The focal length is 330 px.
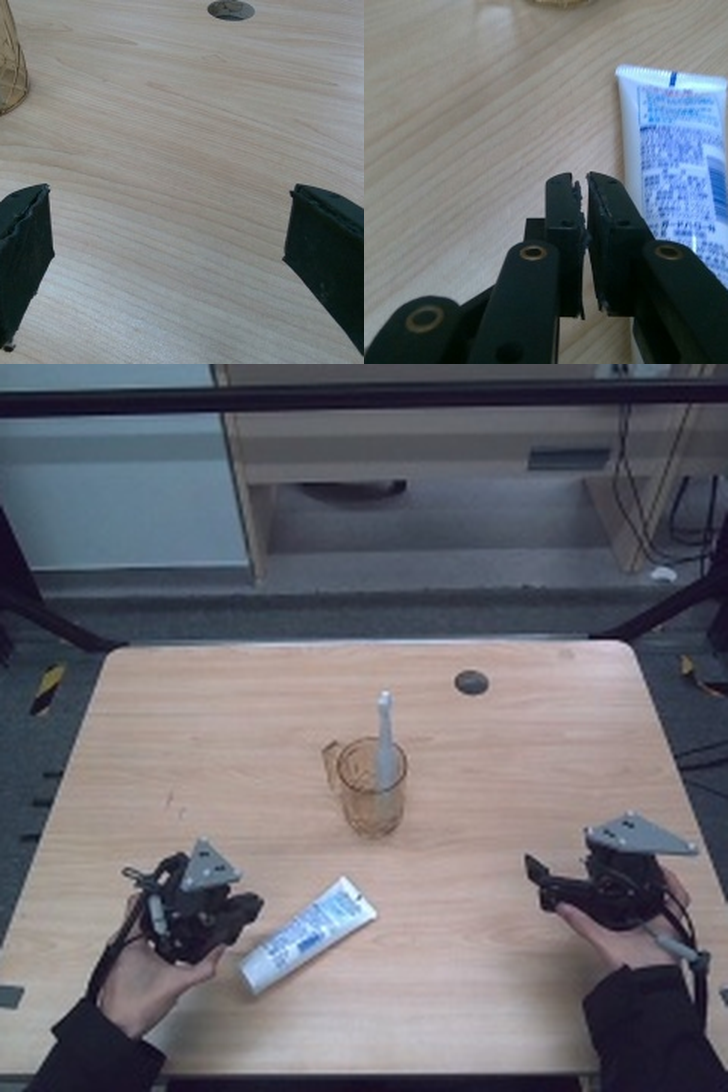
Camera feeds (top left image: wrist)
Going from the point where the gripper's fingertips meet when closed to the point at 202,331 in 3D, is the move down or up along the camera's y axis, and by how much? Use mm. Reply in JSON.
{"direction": "down", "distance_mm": 62}

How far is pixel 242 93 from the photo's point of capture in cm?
26.7

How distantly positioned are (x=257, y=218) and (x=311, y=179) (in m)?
0.049

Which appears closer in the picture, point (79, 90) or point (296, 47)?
point (79, 90)

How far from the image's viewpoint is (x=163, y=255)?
0.577ft

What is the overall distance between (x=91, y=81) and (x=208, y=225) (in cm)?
16.1

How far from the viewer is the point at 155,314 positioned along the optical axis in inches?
6.15

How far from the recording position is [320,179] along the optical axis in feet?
0.711

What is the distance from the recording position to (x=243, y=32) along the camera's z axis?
328mm

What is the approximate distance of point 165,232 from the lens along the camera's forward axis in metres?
0.184

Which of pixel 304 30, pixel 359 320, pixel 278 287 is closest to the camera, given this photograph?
pixel 359 320

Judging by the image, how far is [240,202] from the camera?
20.1 cm

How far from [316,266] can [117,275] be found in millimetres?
106

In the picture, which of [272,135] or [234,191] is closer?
[234,191]

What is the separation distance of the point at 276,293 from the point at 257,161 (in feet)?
0.285

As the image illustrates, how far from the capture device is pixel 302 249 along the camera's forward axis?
0.093m

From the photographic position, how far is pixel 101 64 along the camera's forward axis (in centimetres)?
28.2

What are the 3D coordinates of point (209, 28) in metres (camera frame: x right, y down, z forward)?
(0.027, -0.152, 0.331)

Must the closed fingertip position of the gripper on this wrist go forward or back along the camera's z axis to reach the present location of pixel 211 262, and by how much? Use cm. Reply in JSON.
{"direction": "forward", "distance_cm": 6.3}

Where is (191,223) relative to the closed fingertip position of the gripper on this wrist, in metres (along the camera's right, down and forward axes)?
(0.011, 0.017, 0.077)

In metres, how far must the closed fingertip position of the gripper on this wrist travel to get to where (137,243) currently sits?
0.074

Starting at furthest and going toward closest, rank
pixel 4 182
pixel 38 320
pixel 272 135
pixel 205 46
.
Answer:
pixel 205 46
pixel 272 135
pixel 4 182
pixel 38 320

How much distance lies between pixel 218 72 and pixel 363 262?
0.784 ft

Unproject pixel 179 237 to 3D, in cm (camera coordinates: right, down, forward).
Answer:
(-0.2, 3.0, 18.3)

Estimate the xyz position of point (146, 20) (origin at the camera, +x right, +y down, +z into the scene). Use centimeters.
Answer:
(-3.7, -16.6, 33.6)

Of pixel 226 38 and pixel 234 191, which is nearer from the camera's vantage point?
pixel 234 191

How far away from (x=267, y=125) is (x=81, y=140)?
13.3cm
